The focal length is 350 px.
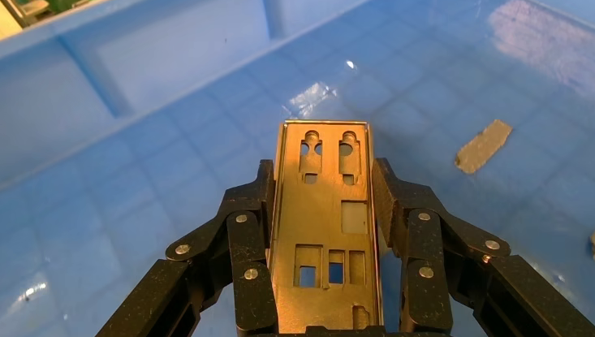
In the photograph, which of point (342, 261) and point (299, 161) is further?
point (299, 161)

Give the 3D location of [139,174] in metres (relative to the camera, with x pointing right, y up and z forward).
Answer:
(-0.090, -0.004, 0.200)

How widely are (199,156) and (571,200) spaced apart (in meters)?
0.197

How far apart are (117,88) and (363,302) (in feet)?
0.581

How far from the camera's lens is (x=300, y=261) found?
14.6 cm

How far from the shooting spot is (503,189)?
0.180m

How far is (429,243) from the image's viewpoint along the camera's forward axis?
10.3 cm

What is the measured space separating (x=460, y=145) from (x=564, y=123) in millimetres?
64

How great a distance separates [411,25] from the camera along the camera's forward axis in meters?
0.263

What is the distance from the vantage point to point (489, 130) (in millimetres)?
202

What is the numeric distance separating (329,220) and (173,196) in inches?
3.48

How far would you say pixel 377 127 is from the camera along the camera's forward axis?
209mm

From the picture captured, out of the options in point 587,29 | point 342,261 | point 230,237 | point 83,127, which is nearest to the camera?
point 230,237

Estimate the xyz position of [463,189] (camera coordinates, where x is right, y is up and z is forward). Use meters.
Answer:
(0.085, -0.011, 0.181)

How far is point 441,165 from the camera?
0.191 metres

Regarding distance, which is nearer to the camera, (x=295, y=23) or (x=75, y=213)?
(x=75, y=213)

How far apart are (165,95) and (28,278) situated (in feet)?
0.404

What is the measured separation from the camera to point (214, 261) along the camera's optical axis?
0.362 feet

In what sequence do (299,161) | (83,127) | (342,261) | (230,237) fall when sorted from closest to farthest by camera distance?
(230,237) → (342,261) → (299,161) → (83,127)

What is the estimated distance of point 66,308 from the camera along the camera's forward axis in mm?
160

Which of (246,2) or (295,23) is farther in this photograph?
(295,23)

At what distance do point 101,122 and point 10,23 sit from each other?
1796mm

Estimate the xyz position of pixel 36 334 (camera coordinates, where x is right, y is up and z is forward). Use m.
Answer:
(-0.114, -0.073, 0.155)
